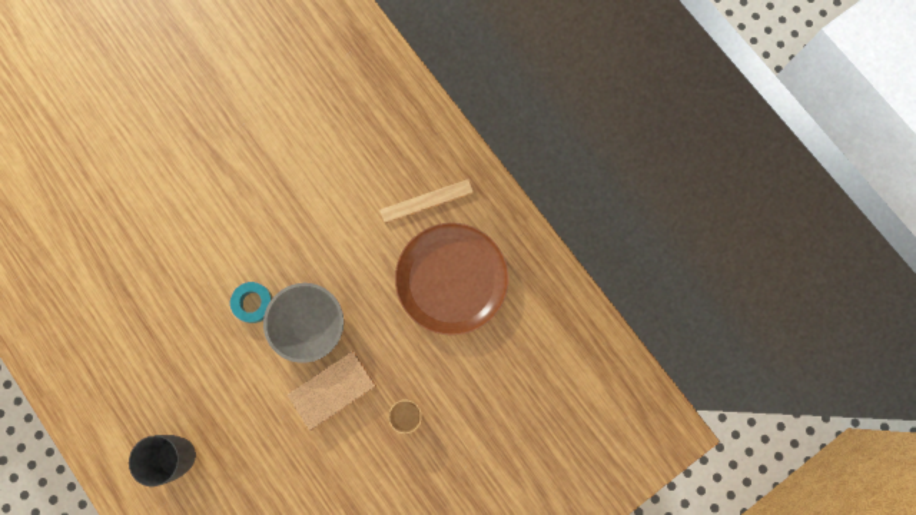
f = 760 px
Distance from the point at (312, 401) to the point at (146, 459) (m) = 0.240
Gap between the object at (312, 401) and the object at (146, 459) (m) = 0.150
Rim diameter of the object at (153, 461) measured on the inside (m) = 0.063
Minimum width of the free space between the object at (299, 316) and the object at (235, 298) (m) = 0.011
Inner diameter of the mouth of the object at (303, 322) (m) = 0.105
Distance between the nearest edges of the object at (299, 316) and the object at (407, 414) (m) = 0.117
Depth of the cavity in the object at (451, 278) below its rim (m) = 0.019
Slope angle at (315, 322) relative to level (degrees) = 0
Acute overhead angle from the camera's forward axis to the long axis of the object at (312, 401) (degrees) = 57
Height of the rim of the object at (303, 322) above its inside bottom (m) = 0.044
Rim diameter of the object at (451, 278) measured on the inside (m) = 0.164
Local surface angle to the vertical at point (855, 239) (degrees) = 0
